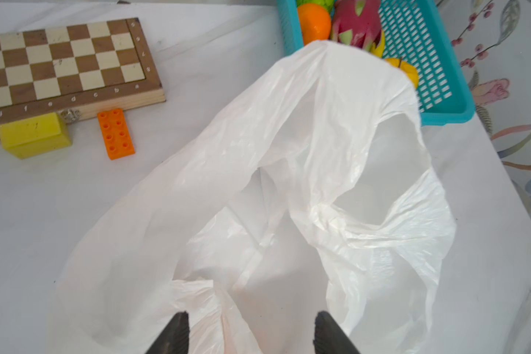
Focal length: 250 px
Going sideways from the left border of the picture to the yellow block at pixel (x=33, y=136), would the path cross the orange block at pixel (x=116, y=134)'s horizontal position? No.
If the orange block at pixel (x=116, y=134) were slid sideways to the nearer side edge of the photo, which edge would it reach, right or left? Left.
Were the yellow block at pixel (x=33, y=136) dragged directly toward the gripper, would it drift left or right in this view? Right.
